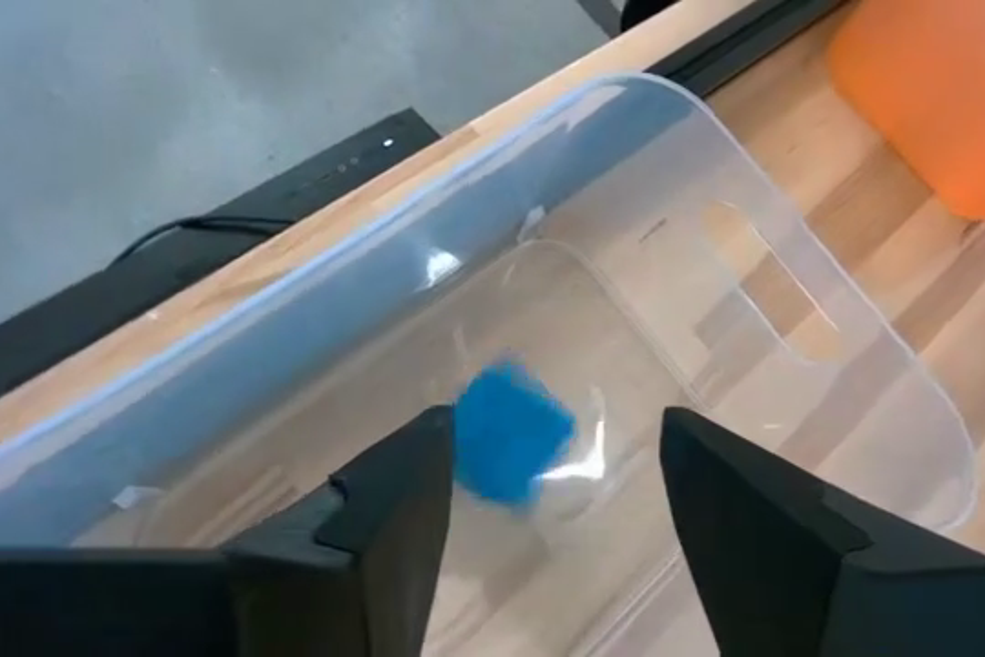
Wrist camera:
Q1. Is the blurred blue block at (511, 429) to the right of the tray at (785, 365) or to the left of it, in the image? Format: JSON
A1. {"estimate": "left"}

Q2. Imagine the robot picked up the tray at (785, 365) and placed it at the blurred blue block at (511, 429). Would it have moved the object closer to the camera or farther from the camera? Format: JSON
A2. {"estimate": "closer"}

